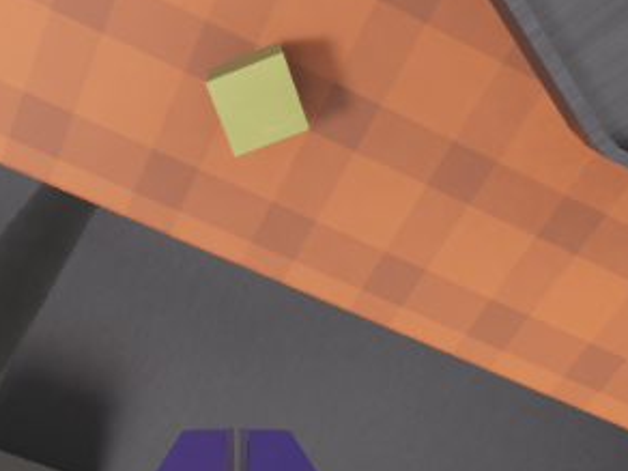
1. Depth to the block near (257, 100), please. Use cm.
17.7
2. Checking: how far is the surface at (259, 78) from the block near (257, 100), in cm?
0.6
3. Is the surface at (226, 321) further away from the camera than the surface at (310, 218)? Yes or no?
yes
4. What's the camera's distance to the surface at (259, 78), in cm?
17.5
